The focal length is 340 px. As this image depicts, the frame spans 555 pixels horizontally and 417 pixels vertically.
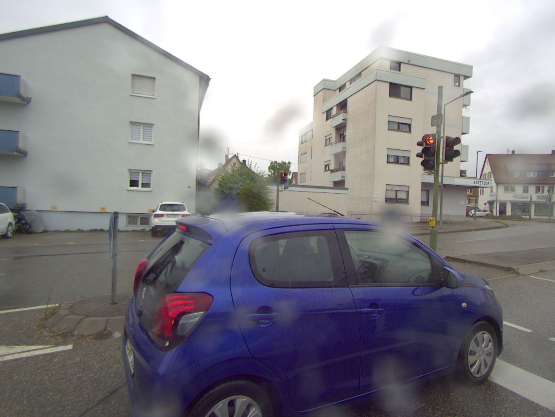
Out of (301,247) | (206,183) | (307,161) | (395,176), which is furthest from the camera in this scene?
(206,183)

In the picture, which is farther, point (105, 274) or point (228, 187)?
point (105, 274)

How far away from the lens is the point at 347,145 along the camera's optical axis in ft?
109

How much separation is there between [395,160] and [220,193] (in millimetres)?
18105

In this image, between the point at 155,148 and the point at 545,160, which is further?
the point at 545,160

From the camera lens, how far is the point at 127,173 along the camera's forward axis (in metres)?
20.0

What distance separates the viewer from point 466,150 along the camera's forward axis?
34369 mm

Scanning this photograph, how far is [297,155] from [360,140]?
71.3ft

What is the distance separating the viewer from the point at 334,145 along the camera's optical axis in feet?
114

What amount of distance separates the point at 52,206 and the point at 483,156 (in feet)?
258

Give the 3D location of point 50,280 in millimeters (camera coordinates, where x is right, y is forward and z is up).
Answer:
(-12099, 18621, -3690)

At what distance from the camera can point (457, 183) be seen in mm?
34064

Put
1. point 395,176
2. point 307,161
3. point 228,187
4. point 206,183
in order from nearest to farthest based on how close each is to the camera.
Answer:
point 228,187 < point 395,176 < point 307,161 < point 206,183

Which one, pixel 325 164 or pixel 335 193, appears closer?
pixel 335 193

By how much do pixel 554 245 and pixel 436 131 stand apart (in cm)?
770

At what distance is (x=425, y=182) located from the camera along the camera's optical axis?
107ft

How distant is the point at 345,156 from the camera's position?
33537mm

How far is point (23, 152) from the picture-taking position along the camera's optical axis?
719 inches

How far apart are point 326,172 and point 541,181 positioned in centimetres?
5331

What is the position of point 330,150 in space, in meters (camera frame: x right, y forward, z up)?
(5.53, 35.69, 5.87)

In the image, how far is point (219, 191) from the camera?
1854 cm

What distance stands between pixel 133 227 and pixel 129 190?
6.80ft

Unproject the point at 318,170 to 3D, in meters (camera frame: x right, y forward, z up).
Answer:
(4.77, 39.60, 4.20)
